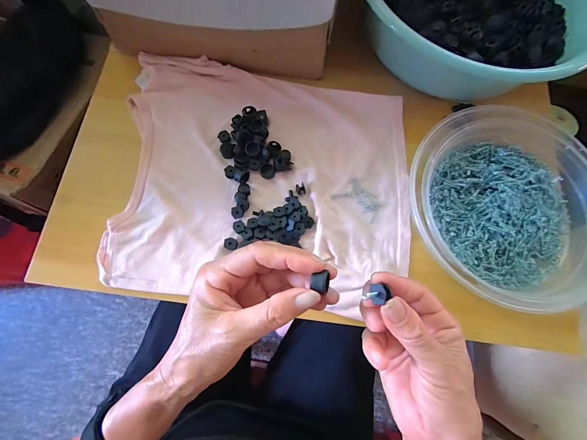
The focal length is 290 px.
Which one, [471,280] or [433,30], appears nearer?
[471,280]

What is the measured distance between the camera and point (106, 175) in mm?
362

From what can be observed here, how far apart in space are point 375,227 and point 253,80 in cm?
23.6

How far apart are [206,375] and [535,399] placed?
0.505 meters

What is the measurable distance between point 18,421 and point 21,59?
0.825m

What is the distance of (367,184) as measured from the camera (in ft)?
1.114

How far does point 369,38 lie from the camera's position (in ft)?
1.203

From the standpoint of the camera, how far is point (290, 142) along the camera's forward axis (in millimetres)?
345

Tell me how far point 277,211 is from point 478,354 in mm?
486

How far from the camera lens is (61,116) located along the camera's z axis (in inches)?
15.78

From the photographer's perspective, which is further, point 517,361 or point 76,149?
point 517,361

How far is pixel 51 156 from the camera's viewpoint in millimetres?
390

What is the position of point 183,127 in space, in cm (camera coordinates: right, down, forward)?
(-13.3, -11.2, 34.5)

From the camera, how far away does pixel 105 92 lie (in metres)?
0.359

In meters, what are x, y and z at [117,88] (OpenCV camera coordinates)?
(-0.229, -0.171, 0.369)

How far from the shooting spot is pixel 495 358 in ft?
1.582

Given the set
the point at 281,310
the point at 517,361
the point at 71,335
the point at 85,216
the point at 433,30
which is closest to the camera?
the point at 281,310

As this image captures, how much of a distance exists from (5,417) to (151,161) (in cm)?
85.3

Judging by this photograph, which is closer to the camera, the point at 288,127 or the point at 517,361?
the point at 288,127

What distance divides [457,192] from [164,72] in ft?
1.242

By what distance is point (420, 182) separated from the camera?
306mm

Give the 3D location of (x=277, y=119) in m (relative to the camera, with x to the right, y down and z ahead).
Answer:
(-0.020, -0.123, 0.350)

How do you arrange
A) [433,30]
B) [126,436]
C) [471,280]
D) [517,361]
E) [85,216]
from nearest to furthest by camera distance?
[126,436], [471,280], [433,30], [85,216], [517,361]
